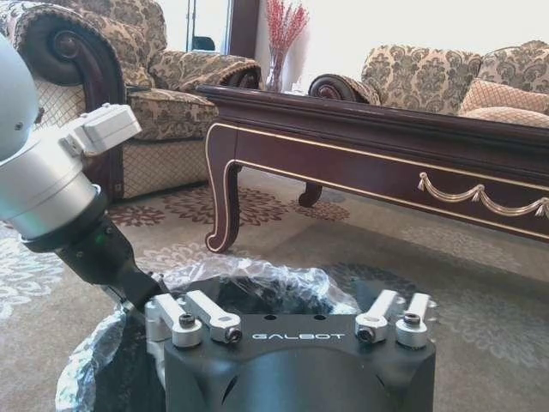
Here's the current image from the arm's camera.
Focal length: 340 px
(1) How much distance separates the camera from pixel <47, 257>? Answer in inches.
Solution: 36.7
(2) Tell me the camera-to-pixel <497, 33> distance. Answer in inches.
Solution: 90.3
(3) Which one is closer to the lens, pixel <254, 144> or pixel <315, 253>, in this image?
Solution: pixel <254, 144>
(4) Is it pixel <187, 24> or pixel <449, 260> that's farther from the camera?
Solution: pixel <187, 24>
